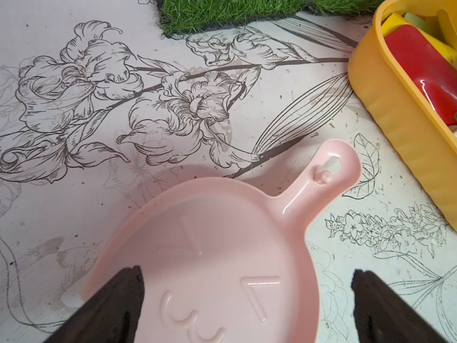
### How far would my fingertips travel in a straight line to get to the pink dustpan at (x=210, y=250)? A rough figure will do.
about 102 millimeters

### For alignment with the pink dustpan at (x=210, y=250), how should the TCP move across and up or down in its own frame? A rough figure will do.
28 millimeters to the left, 66 millimeters down

